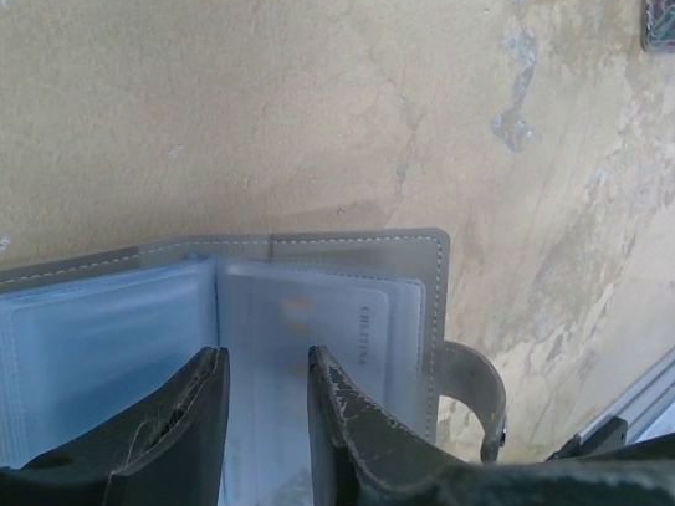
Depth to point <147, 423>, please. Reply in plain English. From the viewpoint of this photo, point <147, 423> is 0.085 m away.
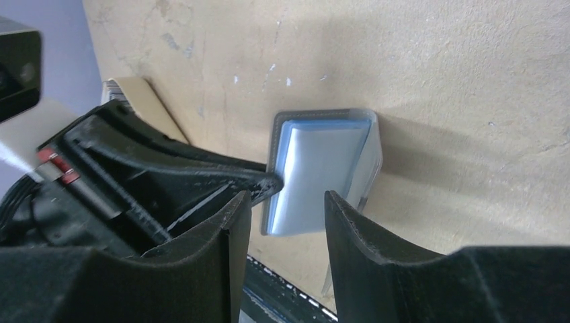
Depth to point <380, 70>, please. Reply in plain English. From the viewpoint of this photo, point <380, 70> is 0.195 m away.
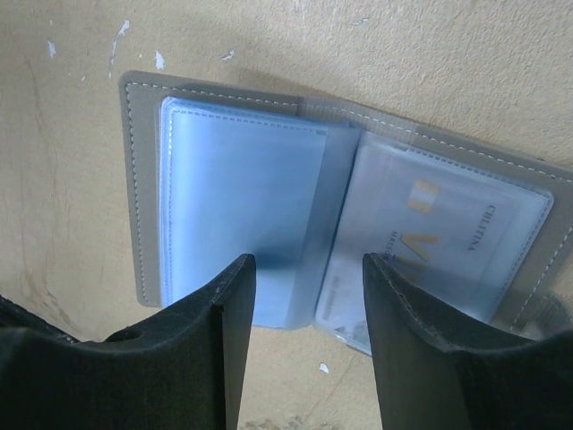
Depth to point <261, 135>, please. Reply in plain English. From the viewpoint of this photo, point <261, 135> is 0.129 m away.
